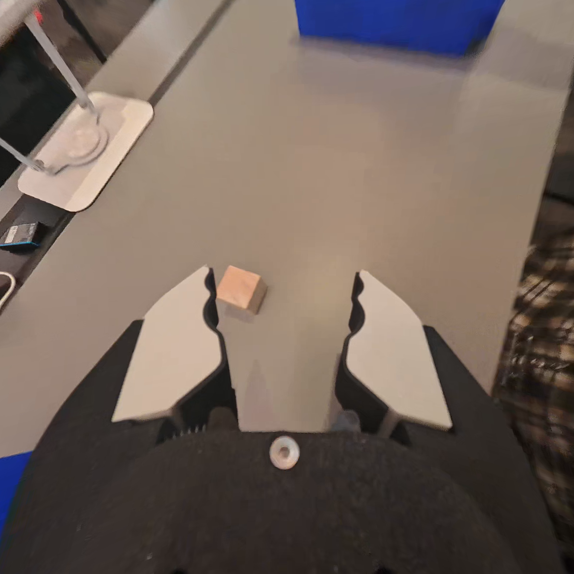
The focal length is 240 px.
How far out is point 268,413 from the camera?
0.252 m

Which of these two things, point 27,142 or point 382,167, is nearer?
point 382,167

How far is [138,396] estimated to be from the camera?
0.062 m

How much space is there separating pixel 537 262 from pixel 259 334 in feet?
1.379

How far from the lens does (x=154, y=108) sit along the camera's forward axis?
41.7cm

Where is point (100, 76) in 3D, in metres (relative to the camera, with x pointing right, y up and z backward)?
(-0.359, 0.405, -0.464)

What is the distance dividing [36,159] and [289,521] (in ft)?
2.029

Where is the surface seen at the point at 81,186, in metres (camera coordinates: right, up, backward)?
(-0.324, 0.160, -0.381)

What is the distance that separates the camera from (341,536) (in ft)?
0.129

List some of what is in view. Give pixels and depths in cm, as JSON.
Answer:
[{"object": "dark box", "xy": [20, 237], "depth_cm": 35.7}, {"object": "plaid sleeve", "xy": [543, 357], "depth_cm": 28.3}, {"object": "wooden cube", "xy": [240, 289], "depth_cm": 25.5}, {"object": "grey table", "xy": [310, 155], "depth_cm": 34.0}, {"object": "blue bin", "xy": [394, 24], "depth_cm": 34.9}]

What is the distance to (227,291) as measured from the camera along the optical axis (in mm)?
256

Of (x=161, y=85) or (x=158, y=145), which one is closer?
(x=158, y=145)

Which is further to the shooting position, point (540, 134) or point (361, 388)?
point (540, 134)

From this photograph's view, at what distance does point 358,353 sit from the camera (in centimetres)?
7.6

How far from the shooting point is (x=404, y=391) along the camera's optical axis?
6.6 centimetres

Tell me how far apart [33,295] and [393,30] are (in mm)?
645

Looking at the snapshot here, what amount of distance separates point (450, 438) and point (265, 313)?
9.28 inches

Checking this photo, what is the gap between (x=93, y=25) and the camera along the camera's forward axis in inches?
76.22
